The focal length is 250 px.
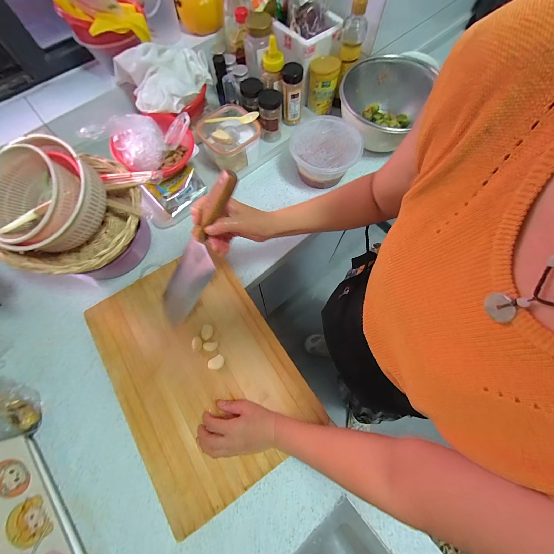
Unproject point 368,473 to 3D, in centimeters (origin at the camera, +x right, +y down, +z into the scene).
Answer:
(10.8, 23.2, 29.1)

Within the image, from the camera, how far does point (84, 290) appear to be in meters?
0.556

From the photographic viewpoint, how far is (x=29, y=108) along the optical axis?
636 mm

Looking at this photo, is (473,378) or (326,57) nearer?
(473,378)

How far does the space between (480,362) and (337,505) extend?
404 millimetres

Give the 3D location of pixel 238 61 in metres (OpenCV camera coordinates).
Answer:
(-0.103, -0.573, 0.658)

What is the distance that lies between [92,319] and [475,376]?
636 mm

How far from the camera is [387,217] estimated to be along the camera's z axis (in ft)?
1.388

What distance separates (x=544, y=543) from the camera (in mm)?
164

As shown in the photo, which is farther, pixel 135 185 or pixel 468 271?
pixel 135 185

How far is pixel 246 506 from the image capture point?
43.0 centimetres

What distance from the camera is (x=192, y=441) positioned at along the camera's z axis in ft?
1.466

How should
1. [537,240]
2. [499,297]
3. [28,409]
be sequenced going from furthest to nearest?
[28,409]
[499,297]
[537,240]

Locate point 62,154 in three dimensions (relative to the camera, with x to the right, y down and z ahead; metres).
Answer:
(-0.388, -0.222, 0.447)

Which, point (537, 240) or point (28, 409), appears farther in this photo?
point (28, 409)

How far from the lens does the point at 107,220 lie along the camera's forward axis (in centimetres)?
52.0

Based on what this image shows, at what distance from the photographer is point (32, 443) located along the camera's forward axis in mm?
451

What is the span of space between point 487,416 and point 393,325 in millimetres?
117

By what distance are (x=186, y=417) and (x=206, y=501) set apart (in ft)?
0.439

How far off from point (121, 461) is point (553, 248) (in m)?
0.647

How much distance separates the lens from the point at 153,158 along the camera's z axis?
51.2cm

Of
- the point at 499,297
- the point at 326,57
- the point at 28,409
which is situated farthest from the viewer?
the point at 326,57

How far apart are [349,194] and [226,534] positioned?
0.610 metres
